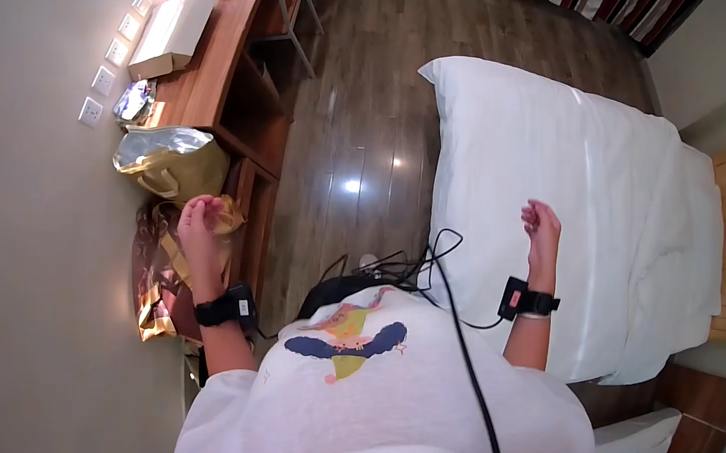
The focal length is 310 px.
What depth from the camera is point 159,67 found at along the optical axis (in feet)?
2.44

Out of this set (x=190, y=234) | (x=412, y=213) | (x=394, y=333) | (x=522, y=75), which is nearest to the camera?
(x=394, y=333)

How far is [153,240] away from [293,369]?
1.04 m

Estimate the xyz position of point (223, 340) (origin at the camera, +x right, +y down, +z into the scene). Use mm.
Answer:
(-195, 165, 388)

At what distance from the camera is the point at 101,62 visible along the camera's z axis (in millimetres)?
601

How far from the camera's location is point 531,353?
1.364ft

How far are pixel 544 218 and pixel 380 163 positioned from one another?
3.570 ft

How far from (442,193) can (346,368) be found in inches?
34.30

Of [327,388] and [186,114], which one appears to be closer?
[327,388]

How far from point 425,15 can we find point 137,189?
179.3cm

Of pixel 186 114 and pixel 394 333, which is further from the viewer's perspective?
pixel 186 114

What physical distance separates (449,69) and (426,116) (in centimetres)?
44.3

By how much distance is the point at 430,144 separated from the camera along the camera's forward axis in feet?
4.93

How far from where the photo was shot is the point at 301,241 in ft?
4.82

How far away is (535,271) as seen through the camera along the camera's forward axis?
45.1 centimetres

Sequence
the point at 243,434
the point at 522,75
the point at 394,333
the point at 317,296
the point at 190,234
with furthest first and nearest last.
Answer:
the point at 522,75, the point at 317,296, the point at 190,234, the point at 394,333, the point at 243,434

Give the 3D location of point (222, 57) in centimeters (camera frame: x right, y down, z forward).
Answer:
(-44.2, -54.5, 80.9)

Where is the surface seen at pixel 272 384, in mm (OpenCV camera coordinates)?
(-83, 152, 257)

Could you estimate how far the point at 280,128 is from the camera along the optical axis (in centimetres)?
142.7

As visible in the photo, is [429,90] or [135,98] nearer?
[135,98]

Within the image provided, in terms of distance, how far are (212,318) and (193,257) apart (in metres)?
0.09

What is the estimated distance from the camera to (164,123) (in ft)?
2.61

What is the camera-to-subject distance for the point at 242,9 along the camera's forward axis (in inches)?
32.45
